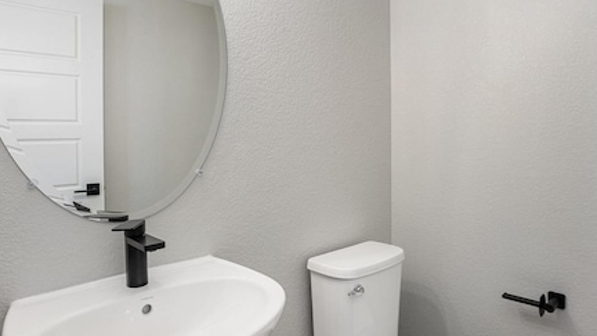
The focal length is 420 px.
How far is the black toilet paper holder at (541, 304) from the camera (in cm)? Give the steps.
Edge pixels: (501, 297), (565, 296)
Actual size ~ 22.5 cm
Size in pixels = sqrt((565 - 501)**2 + (297 - 296)**2) = 64 px
Distance = focal length * actual size / size in pixels = 420 * 22.5 / 64 = 147.7 cm
